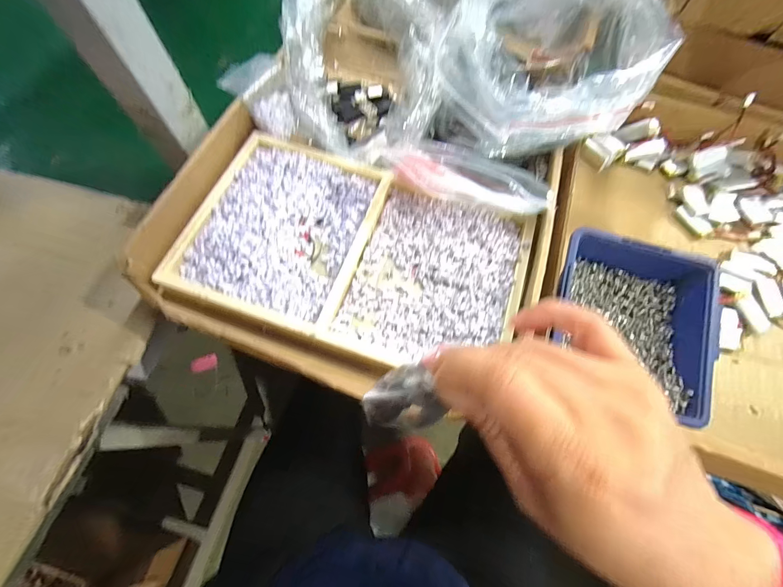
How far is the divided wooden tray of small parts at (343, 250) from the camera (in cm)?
32.5
